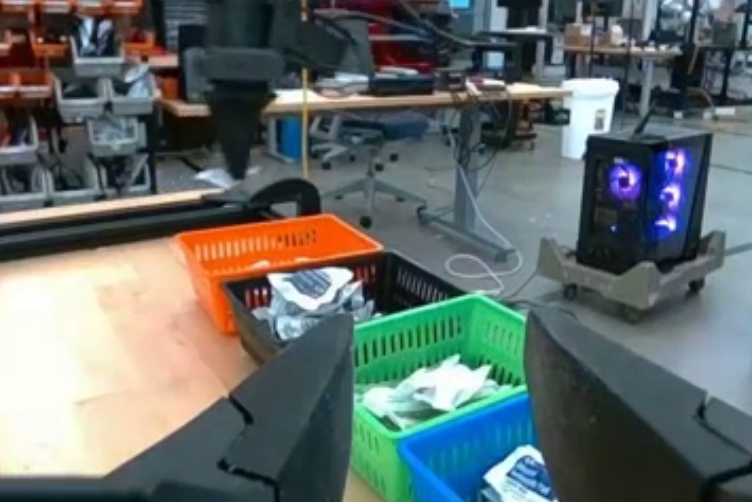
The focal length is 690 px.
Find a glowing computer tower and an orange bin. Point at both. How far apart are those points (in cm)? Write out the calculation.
Glowing computer tower: pixel (645, 195), depth: about 224.4 cm
Orange bin: pixel (244, 251), depth: about 62.8 cm
Gap across the image: about 101.7 cm
Depth gap = 224.4 - 62.8 = 161.6 cm
Distance = sqrt(gap across the image^2 + depth gap^2) = sqrt(101.7^2 + 161.6^2) = 190.9 cm
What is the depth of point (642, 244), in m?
2.291
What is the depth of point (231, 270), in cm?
62.2
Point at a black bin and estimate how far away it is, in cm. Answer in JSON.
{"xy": [403, 287], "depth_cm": 55.6}
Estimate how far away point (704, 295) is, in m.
2.503
